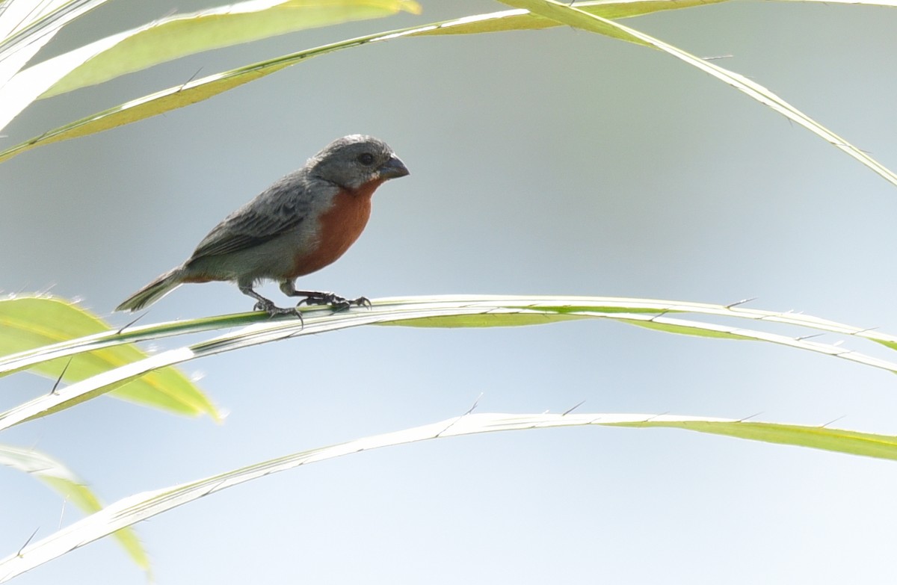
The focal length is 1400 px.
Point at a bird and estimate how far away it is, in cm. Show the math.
Position in the image: (291, 228)
Edge pixels: (116, 309), (398, 159)
Apparent span = √((398 − 116)² + (309 − 159)²) = 319 px
True span ≈ 9.9 cm
Depth = focal length × true span ÷ apparent span = 1400 × 9.9 ÷ 319 = 43.4 cm
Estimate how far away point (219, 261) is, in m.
0.435
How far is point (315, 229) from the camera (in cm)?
42.7
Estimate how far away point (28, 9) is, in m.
0.297
